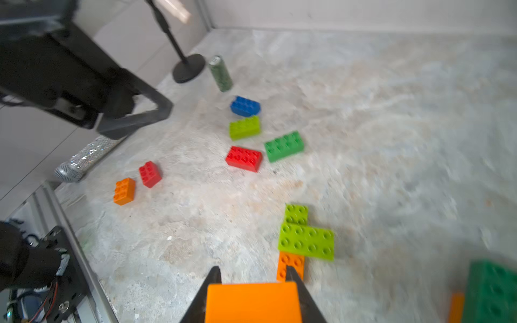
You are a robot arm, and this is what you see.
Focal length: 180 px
(1) you're the gripper. is the orange brick located at <253, 304> less than 0.07m from your fingertips?
(1) No
(2) Yes
Solution: (2) Yes
